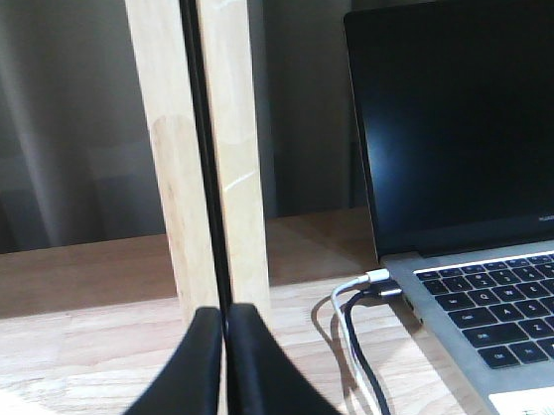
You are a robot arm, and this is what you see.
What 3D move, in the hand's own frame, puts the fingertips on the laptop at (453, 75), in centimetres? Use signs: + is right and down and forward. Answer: (+20.1, -2.7, +33.6)
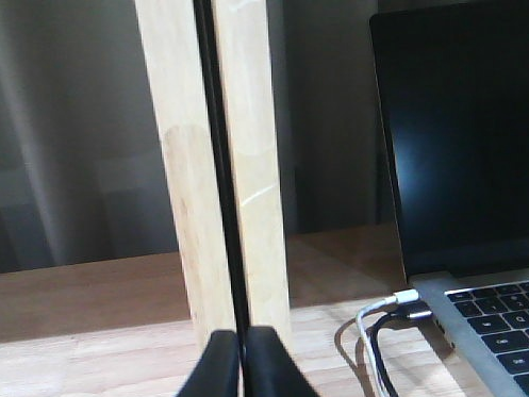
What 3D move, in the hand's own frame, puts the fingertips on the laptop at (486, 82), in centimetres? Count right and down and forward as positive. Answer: (+20.1, -2.7, +33.6)
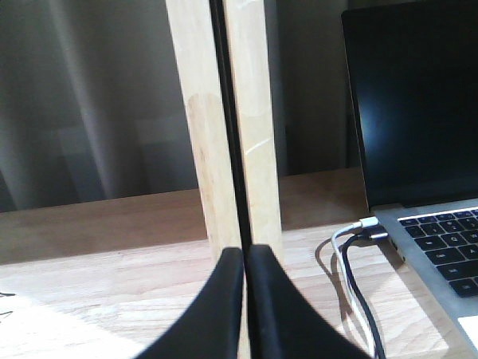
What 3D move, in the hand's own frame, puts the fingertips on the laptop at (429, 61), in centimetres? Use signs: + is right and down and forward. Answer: (+20.1, -2.7, +33.6)
